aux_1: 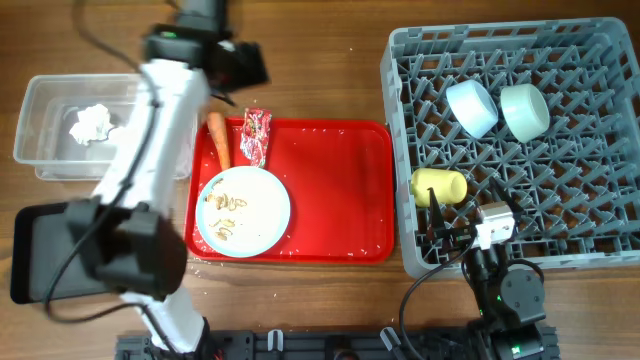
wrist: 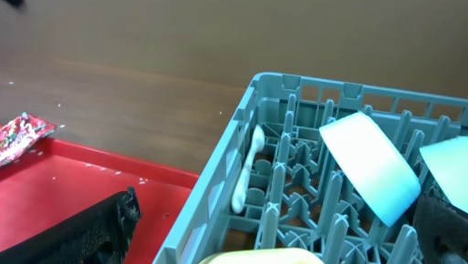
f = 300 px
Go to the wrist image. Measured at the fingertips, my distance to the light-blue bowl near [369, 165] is 18.5 cm.
